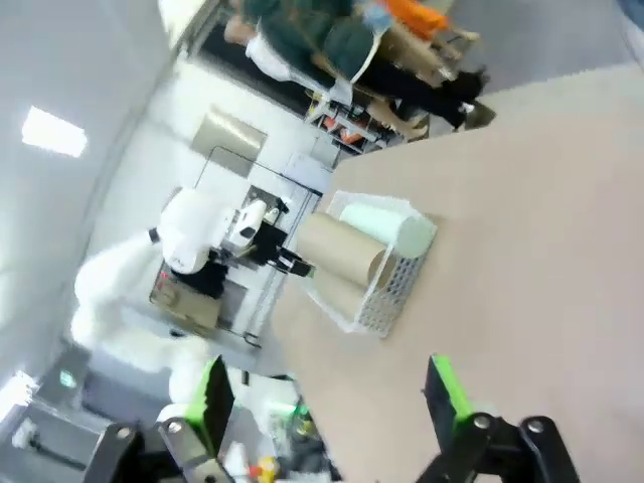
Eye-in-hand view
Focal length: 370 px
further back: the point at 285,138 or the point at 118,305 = the point at 285,138
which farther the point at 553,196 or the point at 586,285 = the point at 553,196
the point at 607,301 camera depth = 251 mm
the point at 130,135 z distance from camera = 3486 mm
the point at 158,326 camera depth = 3710 mm
